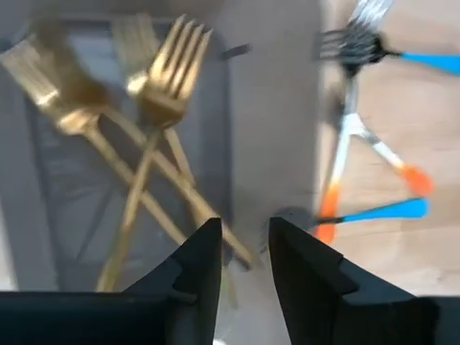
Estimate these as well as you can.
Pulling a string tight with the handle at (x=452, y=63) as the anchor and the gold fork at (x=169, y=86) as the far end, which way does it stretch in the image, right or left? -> left
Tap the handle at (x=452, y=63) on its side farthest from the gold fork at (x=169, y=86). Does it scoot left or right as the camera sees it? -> left
